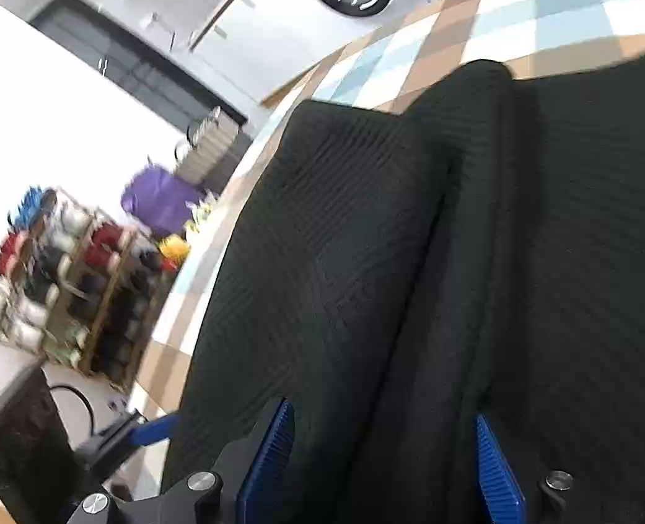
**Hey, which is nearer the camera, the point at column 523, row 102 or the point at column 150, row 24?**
the point at column 523, row 102

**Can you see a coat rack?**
nope

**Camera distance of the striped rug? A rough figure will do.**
no striped rug in view

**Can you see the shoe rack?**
yep

